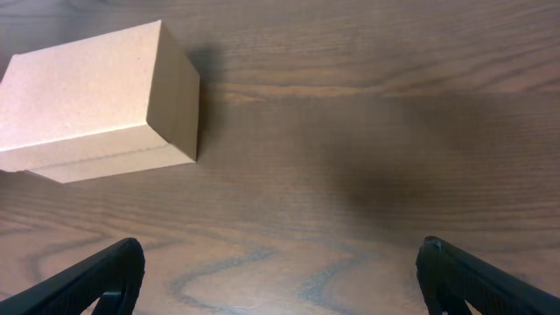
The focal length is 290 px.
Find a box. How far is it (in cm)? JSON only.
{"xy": [100, 92], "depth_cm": 27.9}
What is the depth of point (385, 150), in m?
0.30
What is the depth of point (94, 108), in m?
0.27
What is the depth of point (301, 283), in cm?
26.5
